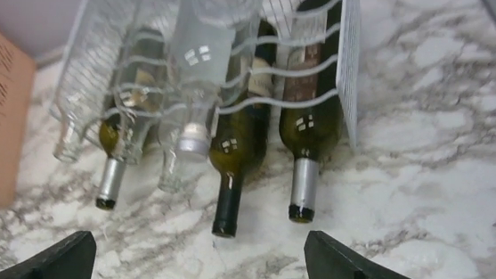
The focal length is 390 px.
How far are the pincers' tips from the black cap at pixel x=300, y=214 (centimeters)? ~29.0 cm
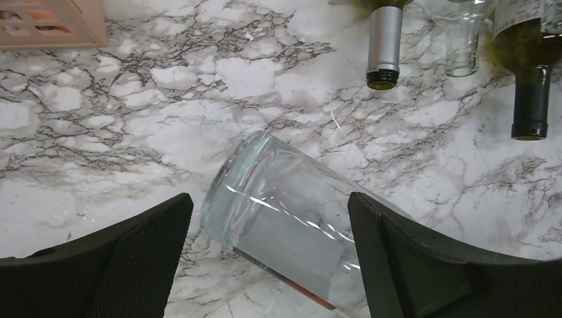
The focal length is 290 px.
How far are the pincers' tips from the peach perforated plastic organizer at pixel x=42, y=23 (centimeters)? ~21.9 cm
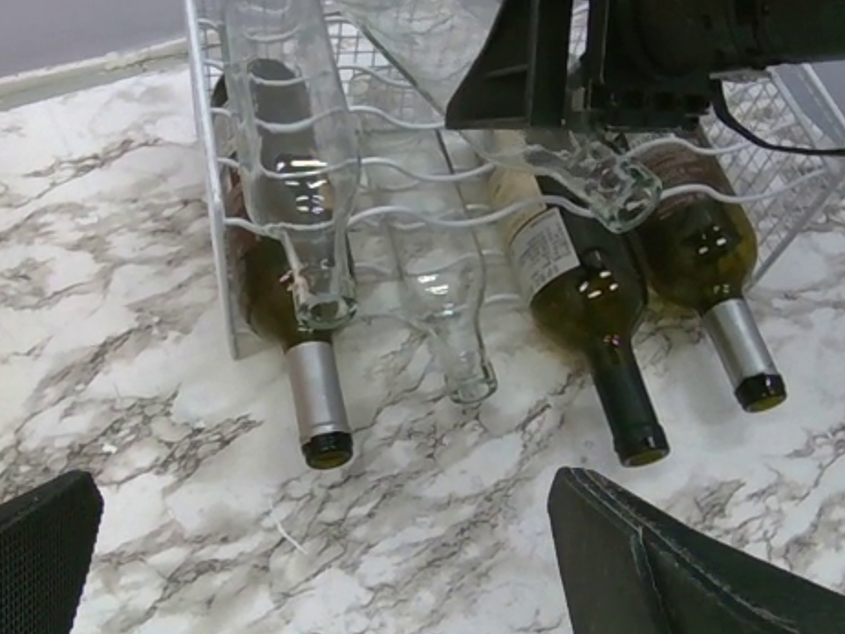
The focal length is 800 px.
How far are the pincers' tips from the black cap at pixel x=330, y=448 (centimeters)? ~28.2 cm
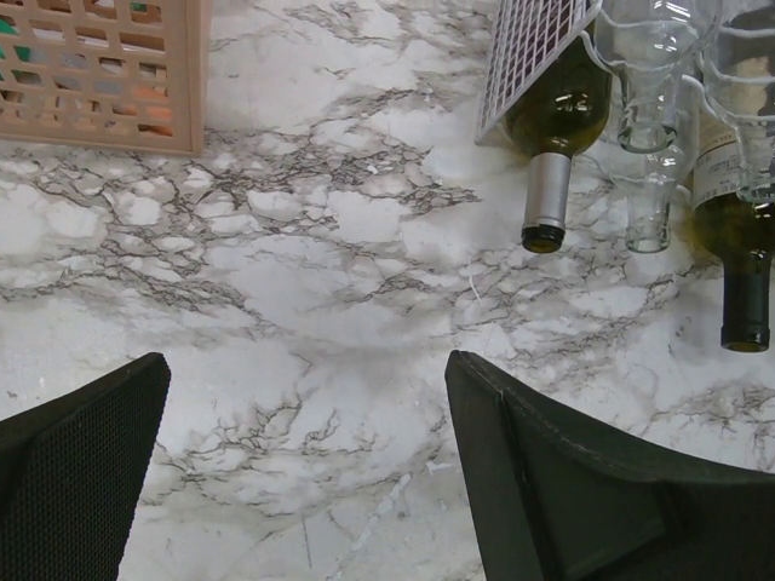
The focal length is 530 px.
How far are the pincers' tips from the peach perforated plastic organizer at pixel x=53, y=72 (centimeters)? ~24.5 cm
